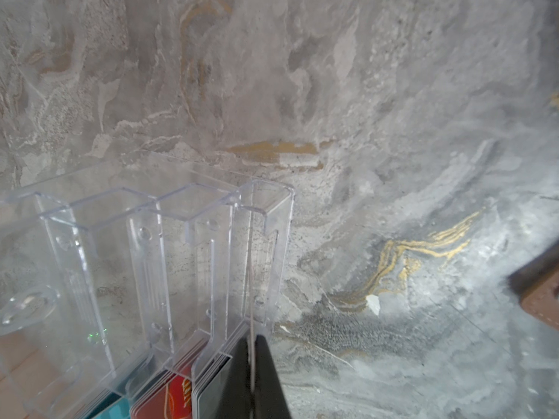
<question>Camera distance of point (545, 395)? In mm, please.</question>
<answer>The camera is 138 mm from point (545, 395).</answer>
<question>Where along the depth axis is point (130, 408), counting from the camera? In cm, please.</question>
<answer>The depth is 13 cm.</answer>
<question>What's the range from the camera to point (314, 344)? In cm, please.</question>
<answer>17 cm from the camera.</answer>
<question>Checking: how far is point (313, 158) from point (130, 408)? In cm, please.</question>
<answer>Roughly 16 cm.</answer>
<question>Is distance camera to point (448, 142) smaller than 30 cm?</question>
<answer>yes</answer>
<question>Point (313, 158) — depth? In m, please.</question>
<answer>Maybe 0.13 m.</answer>
